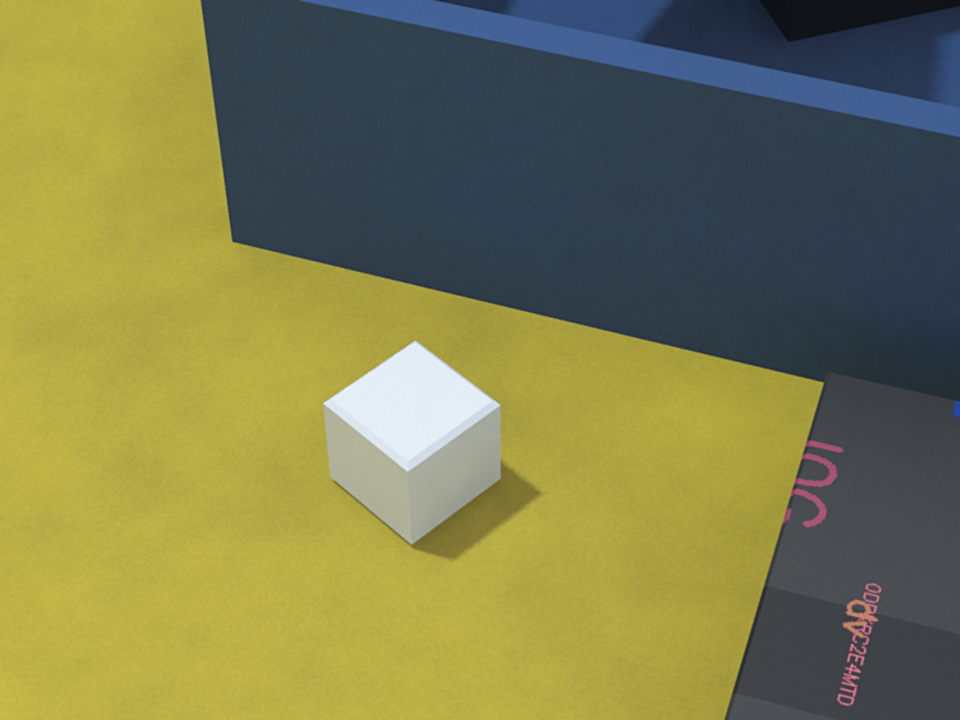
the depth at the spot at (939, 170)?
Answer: 40.3 centimeters
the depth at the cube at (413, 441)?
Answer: 41.0 centimeters
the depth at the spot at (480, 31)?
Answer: 42.0 centimeters
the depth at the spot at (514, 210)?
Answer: 44.9 centimeters
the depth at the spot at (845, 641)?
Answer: 37.2 centimeters
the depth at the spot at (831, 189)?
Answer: 41.6 centimeters
